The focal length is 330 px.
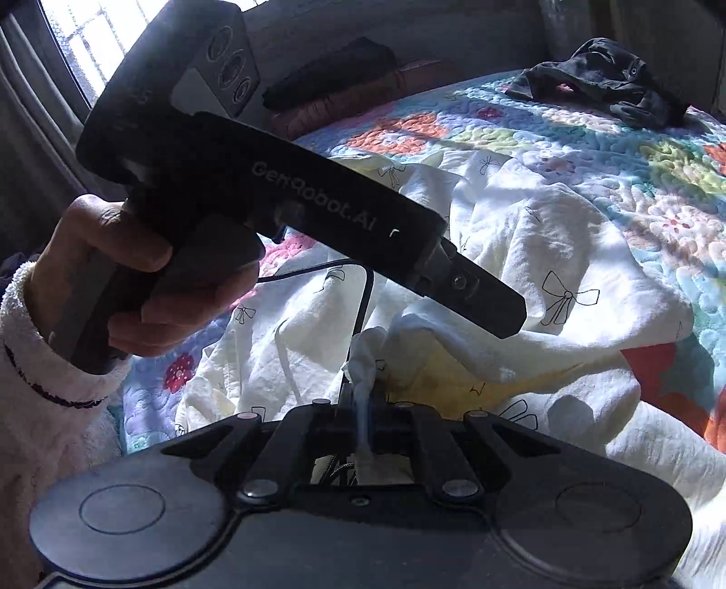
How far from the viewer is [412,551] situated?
43mm

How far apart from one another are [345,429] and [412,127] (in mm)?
533

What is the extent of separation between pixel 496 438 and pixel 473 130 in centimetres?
47.4

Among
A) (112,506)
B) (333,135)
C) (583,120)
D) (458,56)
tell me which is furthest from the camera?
(458,56)

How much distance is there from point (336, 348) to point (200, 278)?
0.379ft

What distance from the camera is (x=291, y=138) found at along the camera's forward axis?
0.64 m

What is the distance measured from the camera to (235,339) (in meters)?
0.29

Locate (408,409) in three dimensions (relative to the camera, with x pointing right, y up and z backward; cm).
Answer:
(1.4, -2.7, -9.5)

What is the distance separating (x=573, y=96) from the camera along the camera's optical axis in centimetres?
42.0

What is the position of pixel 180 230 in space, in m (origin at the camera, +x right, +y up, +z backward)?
(-0.068, 0.033, -0.114)

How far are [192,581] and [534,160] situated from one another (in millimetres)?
433

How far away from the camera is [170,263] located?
12.2 centimetres

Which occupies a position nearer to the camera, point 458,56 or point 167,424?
point 167,424

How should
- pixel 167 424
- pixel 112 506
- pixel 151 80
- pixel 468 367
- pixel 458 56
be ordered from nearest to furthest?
pixel 112 506
pixel 151 80
pixel 468 367
pixel 167 424
pixel 458 56

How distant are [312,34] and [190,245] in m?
0.96

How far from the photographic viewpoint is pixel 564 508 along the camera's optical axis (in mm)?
46

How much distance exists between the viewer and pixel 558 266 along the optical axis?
16.0cm

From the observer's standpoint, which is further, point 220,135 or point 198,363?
point 198,363

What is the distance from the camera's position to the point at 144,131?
0.297 ft

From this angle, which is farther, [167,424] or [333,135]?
[333,135]

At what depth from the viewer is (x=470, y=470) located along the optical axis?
61 millimetres

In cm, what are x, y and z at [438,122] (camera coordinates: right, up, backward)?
(12.9, 31.5, -47.7)

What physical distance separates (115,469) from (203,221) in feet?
0.29
